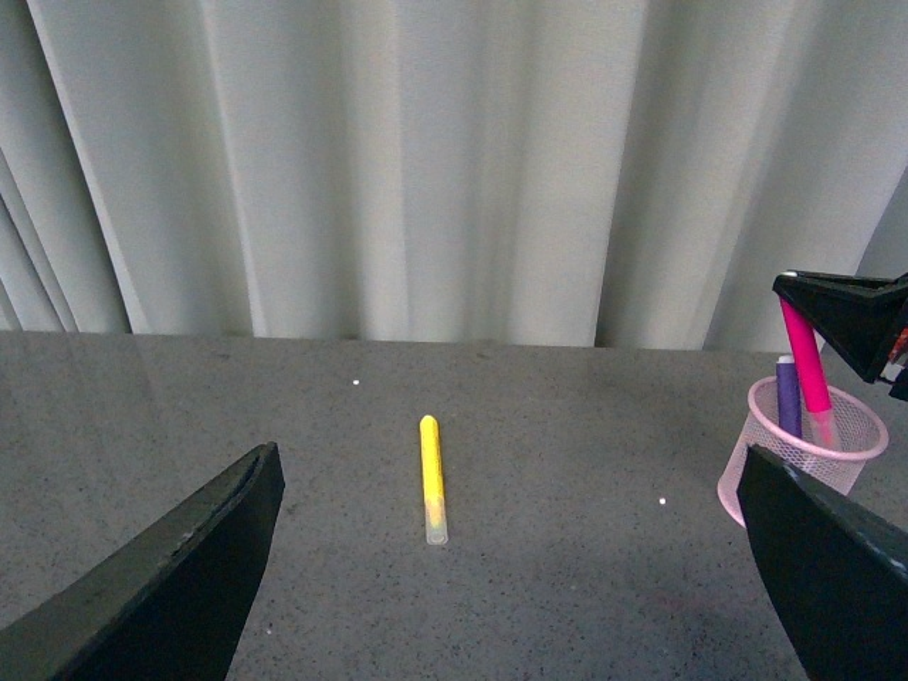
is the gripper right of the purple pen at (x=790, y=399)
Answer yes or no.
No.
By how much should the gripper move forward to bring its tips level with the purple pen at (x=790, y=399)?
0.259m.
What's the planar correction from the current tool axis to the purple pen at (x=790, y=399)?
0.238m to the right / 0.168m down.
